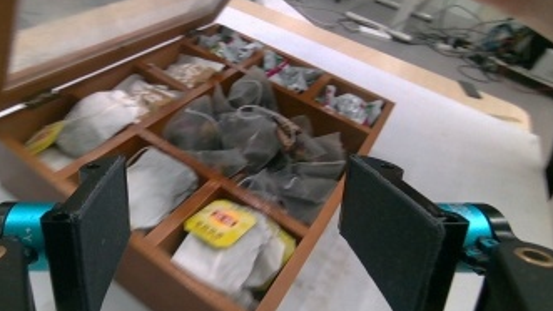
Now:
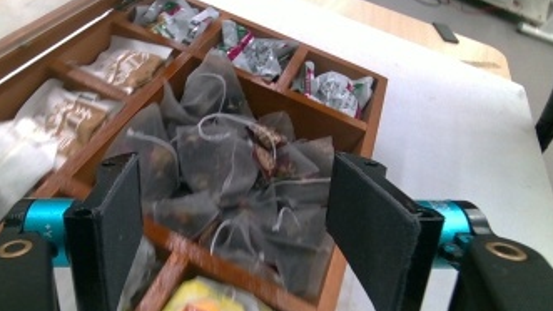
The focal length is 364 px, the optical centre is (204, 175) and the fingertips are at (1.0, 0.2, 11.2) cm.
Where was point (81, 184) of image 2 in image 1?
[151, 133]
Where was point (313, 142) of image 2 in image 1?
[325, 137]
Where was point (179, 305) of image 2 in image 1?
[211, 209]
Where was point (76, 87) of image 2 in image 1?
[152, 81]
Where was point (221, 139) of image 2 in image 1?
[253, 118]
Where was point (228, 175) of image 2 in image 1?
[255, 141]
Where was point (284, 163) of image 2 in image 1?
[301, 148]
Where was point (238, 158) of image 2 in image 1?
[263, 131]
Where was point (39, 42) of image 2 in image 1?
[132, 47]
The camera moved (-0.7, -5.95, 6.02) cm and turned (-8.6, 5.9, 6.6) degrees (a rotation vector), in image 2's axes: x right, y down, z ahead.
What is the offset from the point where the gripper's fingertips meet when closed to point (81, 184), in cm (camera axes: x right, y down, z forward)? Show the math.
Match in image 1: (151, 133)
Lens distortion: small
With the camera's turn undone = (151, 133) rotated by (8.6, -5.9, -6.6) degrees = (102, 84)
Parallax in y = 84 − 184 = -100 px
Pixels from centre = 84 − 175 = -91 px
Depth = (focal length × move down − pixels from centre × move ahead) / parallax = (364 × (-5.95) − (-91) × 6.02) / (-100) = (-2165.8 − (-547.82)) / (-100) = -1617.98 / (-100) = 16.2 cm
Right of the camera = (x − centre x) × depth / focal length = (81 − 204) × 16.2 / 364 = -5.5 cm
Down from the camera = (y − centre y) × depth / focal length = (184 − 175) × 16.2 / 364 = 0.4 cm
From the fingertips = (right, down, depth) − fingertips = (-5.5, 0.4, 16.2) − (1.0, 0.2, 11.2) = (-6.5, 0.2, 5.0) cm
Is that point where the fingertips would close? no
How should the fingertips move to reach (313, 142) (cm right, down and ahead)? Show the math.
Match in image 1: (325, 137)
Lens distortion: small
With the camera's turn undone = (325, 137) rotated by (8.6, -5.9, -6.6) degrees = (279, 71)
Parallax in y = 71 − 142 = -71 px
Pixels from centre = 71 − 175 = -104 px
Depth = (focal length × move down − pixels from centre × move ahead) / parallax = (364 × (-5.95) − (-104) × 6.02) / (-71) = (-2165.8 − (-626.08)) / (-71) = -1539.72 / (-71) = 21.7 cm
Right of the camera = (x − centre x) × depth / focal length = (313 − 204) × 21.7 / 364 = 6.5 cm
Down from the camera = (y − centre y) × depth / focal length = (142 − 175) × 21.7 / 364 = -2.0 cm
From the fingertips = (right, down, depth) − fingertips = (6.5, -2.0, 21.7) − (1.0, 0.2, 11.2) = (5.5, -2.2, 10.5) cm
Is that point where the fingertips would close? no
